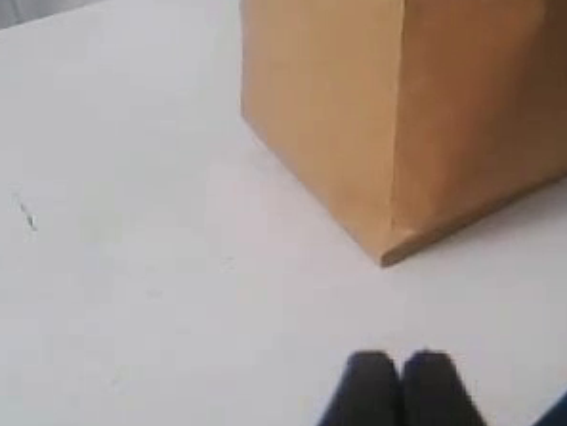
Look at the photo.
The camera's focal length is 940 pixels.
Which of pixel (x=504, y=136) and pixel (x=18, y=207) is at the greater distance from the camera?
pixel (x=18, y=207)
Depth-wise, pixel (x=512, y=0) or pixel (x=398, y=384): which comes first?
pixel (x=398, y=384)
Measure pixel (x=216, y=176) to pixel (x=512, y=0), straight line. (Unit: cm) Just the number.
20.2
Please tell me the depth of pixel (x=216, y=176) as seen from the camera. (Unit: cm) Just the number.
50.5
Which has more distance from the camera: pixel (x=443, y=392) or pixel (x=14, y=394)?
pixel (x=14, y=394)
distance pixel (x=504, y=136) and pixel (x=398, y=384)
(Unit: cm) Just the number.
31.5
